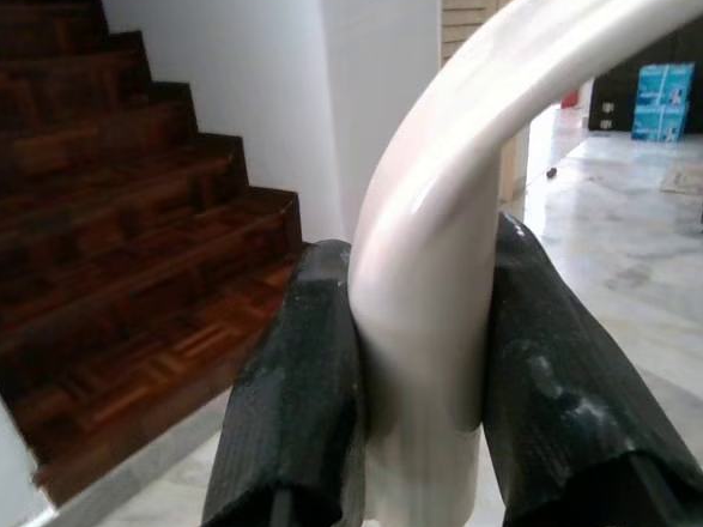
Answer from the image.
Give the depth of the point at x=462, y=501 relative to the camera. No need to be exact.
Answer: 9 cm
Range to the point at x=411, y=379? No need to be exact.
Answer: 7 cm
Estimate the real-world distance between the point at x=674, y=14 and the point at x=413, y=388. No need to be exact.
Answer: 8 cm
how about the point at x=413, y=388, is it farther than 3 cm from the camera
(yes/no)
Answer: yes
